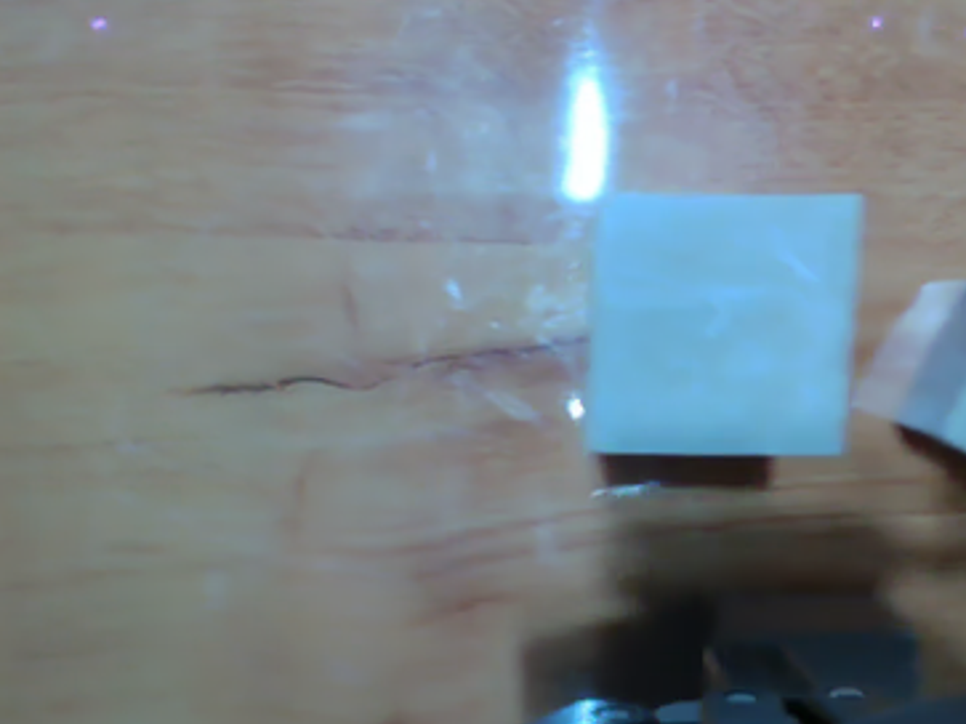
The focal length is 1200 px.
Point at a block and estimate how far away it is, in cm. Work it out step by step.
Location: (725, 270)
Endpoints: (592, 324), (852, 324)
Span in the image = 852 − 592 = 260 px
Actual span ≈ 5.8 cm
Distance from the camera = focal length × actual span / span in the image = 1200 × 5.8 / 260 = 26.8 cm
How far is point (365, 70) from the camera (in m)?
0.443
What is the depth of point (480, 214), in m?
0.445
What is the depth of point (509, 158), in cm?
44.3
